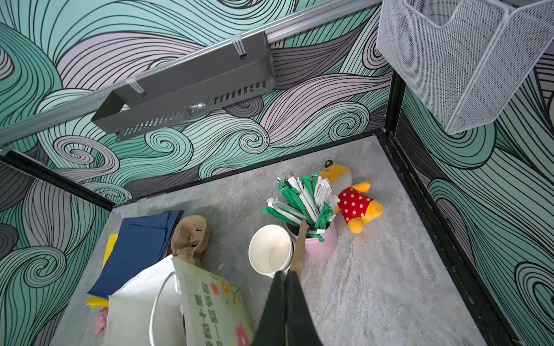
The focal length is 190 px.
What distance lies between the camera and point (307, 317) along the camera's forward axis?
2.63 inches

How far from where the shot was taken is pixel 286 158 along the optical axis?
0.74 metres

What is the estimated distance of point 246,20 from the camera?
0.43 meters

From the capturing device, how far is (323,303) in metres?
0.45

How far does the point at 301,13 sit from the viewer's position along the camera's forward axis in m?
0.42

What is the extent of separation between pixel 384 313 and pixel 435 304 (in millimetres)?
102

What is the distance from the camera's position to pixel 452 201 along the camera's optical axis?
474mm

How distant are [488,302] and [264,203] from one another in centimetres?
56.9

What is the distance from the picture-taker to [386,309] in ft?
1.35

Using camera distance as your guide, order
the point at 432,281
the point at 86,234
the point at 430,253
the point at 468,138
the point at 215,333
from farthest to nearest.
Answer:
the point at 86,234 → the point at 430,253 → the point at 432,281 → the point at 468,138 → the point at 215,333

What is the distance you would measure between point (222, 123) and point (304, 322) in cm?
64.2

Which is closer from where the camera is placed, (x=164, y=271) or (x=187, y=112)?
(x=164, y=271)

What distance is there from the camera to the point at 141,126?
0.43 meters

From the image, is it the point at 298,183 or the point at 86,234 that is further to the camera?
the point at 86,234

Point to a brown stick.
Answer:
(299, 248)

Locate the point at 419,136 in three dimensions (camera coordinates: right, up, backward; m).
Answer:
(0.381, 0.089, -0.554)

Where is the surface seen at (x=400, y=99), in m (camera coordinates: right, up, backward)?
(0.350, 0.200, -0.591)

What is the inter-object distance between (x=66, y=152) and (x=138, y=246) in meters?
0.39
